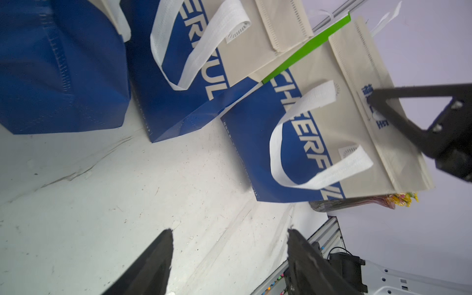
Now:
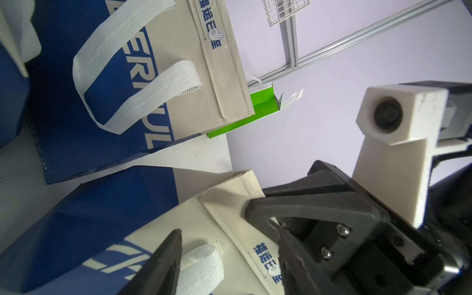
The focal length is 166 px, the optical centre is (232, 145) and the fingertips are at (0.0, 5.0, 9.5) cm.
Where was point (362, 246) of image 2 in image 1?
out of view
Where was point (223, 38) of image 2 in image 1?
out of view
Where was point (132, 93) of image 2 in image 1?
[191, 51]
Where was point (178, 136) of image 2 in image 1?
[232, 82]
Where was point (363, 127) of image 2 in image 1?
out of view
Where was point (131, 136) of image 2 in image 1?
[195, 90]
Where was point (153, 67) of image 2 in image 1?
[205, 22]
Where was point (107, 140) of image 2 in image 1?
[181, 99]
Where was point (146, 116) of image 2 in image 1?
[205, 70]
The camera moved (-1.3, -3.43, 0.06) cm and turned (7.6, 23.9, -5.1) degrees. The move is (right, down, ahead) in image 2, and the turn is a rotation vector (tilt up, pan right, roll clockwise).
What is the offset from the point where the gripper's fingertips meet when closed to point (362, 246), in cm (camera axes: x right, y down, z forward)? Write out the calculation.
Match in image 1: out of view, so can't triangulate
Depth by eye ≈ 11.5 cm
Right of the camera ≈ 9.1 cm
Down from the camera ≈ 6.6 cm
From the fingertips = (right, down, depth) − fingertips = (9.1, 6.6, 11.5) − (0.0, 5.0, 9.5) = (9.1, 1.6, 2.0) cm
If I closed now, would that point be between the fingertips? no
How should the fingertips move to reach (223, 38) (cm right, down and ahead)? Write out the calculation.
Match in image 1: out of view, so can't triangulate
Depth by eye ≈ 17.4 cm
Right of the camera ≈ -0.9 cm
Down from the camera ≈ -10.5 cm
From the fingertips = (right, down, depth) − fingertips = (-0.9, -10.5, 17.4) − (0.0, 5.0, 9.5) = (-0.9, -15.5, 7.9) cm
If I closed now, would that point be between the fingertips? no
